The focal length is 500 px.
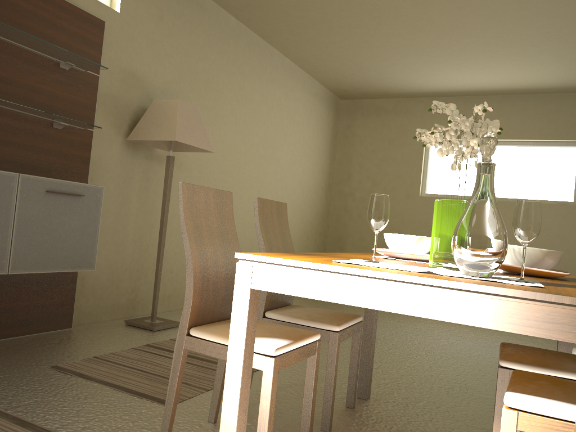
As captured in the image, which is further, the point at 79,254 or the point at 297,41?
the point at 297,41

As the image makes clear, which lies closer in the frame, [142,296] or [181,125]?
[181,125]

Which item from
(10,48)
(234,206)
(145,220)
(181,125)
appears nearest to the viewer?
(10,48)

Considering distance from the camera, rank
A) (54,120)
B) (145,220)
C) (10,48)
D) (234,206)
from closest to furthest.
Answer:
(10,48) < (54,120) < (145,220) < (234,206)

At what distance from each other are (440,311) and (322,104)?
250 inches

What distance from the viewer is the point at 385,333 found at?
4.59m

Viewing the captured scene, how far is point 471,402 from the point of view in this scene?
283 cm

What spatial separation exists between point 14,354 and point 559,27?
5.17 metres

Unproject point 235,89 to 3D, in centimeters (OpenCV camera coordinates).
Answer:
(-55, -135, 530)

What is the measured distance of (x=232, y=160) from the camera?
17.5 ft

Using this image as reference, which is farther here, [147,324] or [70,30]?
[147,324]

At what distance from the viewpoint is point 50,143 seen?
3.34 meters

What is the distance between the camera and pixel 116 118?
3875 millimetres

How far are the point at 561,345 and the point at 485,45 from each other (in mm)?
3881

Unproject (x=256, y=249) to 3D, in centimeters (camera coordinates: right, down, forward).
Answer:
(-38, 40, 594)

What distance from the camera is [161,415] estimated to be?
7.23ft

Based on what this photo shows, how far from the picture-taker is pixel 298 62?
20.9 ft

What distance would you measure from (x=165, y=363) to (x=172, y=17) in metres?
2.96

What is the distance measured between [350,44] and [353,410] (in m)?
4.24

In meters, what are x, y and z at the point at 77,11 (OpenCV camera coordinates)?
(-1.45, -1.41, 3.44)

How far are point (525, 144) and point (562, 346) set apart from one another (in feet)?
16.9

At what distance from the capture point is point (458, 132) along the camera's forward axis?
180cm

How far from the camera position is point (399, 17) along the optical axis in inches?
188
